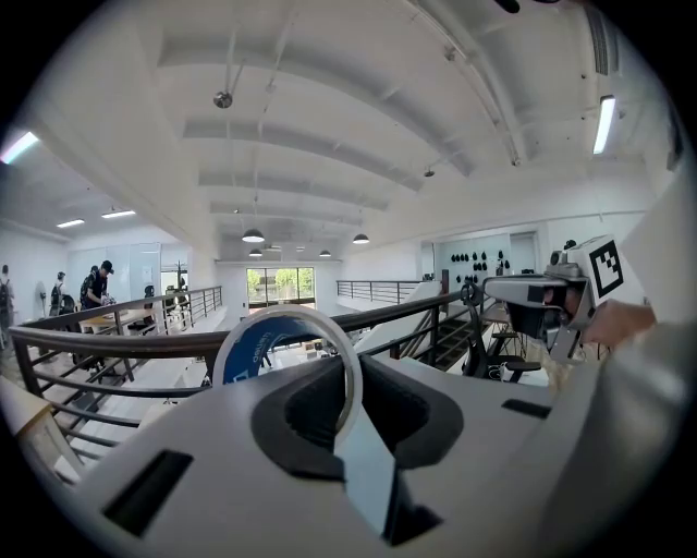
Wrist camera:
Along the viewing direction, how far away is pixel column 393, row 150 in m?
2.82 meters
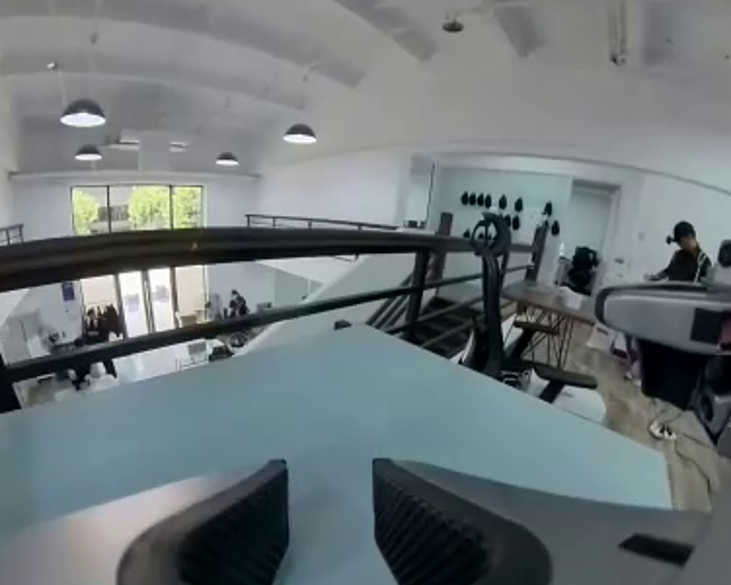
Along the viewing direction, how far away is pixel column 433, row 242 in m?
1.25 meters
